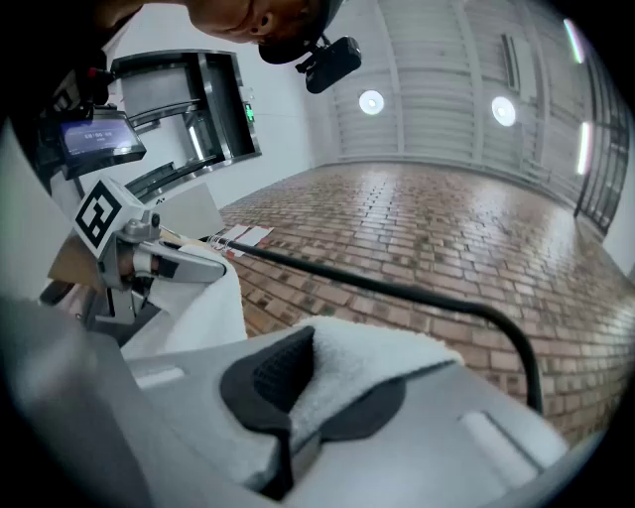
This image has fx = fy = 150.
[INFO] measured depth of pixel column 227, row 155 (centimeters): 167.8
